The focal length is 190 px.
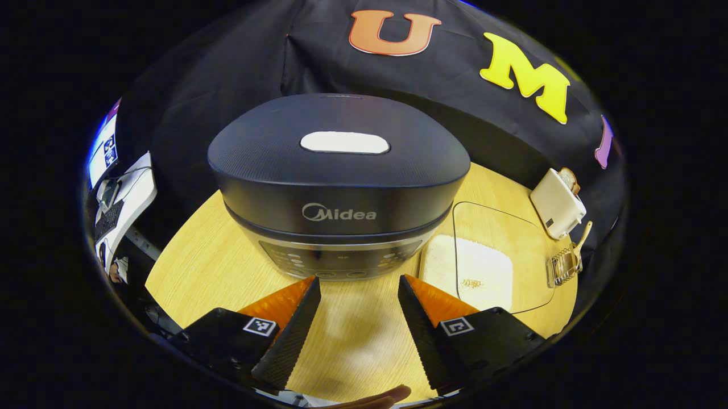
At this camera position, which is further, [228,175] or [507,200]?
[507,200]

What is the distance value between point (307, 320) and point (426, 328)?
8.0 centimetres

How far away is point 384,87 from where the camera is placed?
0.445m

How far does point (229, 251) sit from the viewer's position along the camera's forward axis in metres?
0.229

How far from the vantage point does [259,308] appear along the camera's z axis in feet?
0.268

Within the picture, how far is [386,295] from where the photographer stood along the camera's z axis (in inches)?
8.38

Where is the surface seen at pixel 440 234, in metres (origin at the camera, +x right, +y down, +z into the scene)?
(0.134, 0.053, 0.286)

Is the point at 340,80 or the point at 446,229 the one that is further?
the point at 340,80

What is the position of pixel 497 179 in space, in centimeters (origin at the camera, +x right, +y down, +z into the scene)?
(45.5, -10.7, 47.7)

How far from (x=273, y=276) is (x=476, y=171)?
0.618 metres

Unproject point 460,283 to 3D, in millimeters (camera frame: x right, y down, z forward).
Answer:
(139, 123, 209)

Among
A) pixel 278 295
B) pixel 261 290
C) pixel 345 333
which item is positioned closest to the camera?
pixel 278 295

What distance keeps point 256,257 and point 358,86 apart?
1.995 feet

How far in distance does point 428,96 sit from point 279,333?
622 mm

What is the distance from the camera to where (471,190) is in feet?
1.333

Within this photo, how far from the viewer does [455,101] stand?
15.54 inches

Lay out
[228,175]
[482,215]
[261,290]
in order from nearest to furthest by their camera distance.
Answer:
1. [228,175]
2. [261,290]
3. [482,215]

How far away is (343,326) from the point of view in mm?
175

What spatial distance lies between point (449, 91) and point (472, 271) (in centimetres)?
52.8

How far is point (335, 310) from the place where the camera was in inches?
7.55

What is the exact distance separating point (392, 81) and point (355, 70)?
131 mm

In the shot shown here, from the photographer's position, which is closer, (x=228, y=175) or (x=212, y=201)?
(x=228, y=175)

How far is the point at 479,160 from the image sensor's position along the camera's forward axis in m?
0.519
